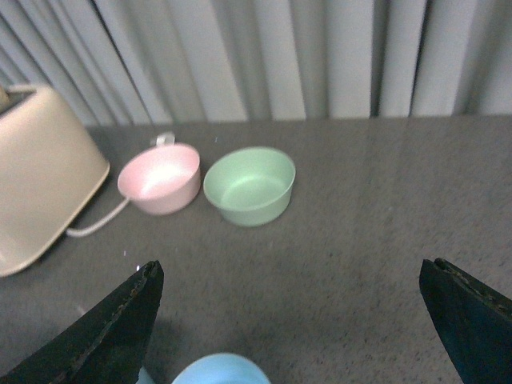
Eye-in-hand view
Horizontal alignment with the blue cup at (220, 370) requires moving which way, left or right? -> Left
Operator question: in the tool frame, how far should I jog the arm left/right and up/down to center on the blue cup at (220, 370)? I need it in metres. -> Left by 0.033 m and down by 0.148 m
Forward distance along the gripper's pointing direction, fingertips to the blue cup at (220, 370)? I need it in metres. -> Around 0.055 m
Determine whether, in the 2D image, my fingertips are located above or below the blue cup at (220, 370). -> Above
